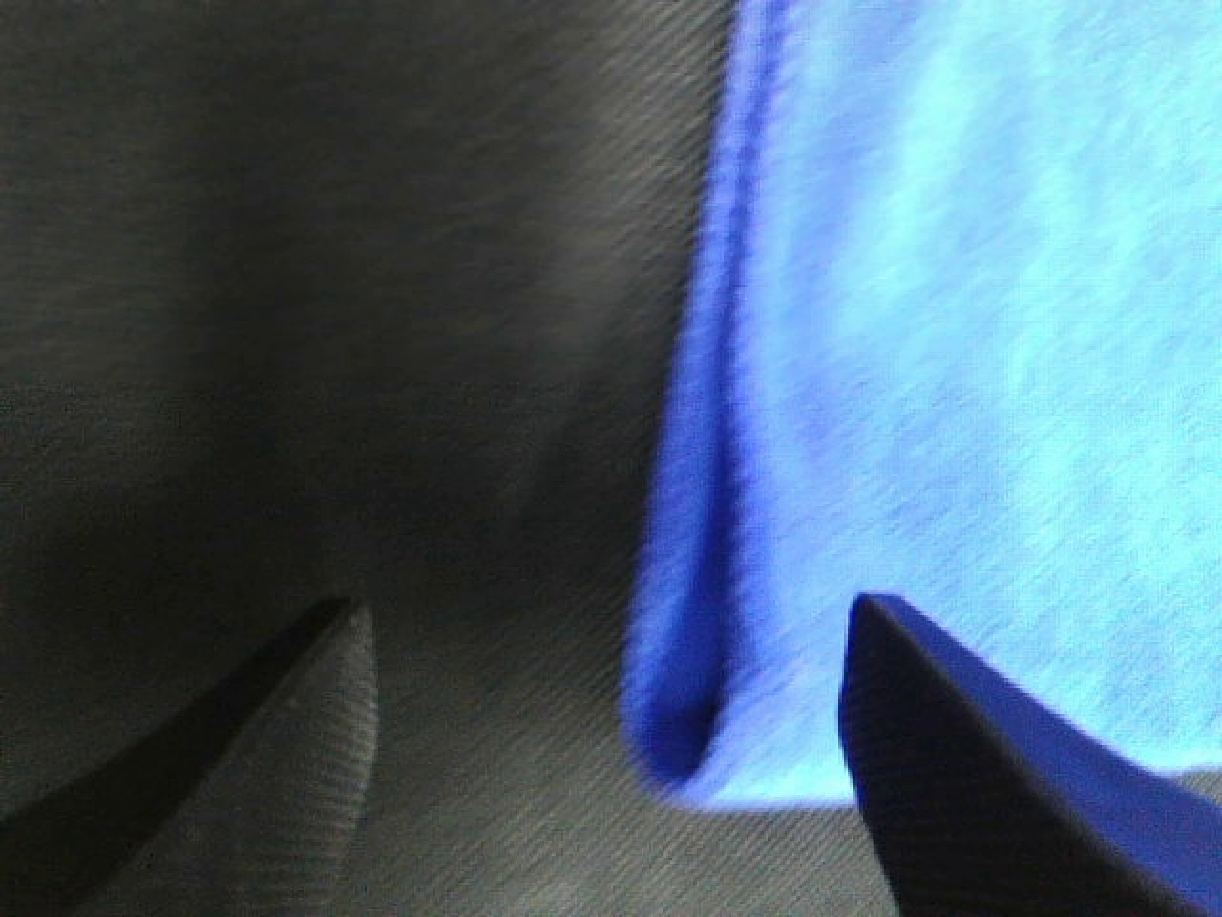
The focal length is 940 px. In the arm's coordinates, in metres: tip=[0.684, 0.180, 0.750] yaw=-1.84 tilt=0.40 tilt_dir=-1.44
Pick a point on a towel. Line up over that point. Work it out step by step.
Towel: pixel (944, 396)
Going straight down, the gripper lands at: (554, 604)
Offset right in the image: about 0.067 m
Offset up in the image: about 0.028 m
Image right, in the arm's axes = (cos(yaw), sin(yaw)) = (cos(-1.84), sin(-1.84)) = (-0.266, -0.964)
Image up, in the arm's axes = (-sin(yaw), cos(yaw)) = (0.964, -0.266)
Move = offset right * image right + offset up * image up = 0.067 * (-0.266, -0.964) + 0.028 * (0.964, -0.266) = (0.009, -0.072) m
Goal = tip + move = (0.684, 0.180) + (0.009, -0.072) = (0.693, 0.108) m
Length of the move = sqrt(0.009^2 + (-0.072)^2) = 0.073 m
Already lined up (within 0.02 m)? 0.073 >= 0.02, so no
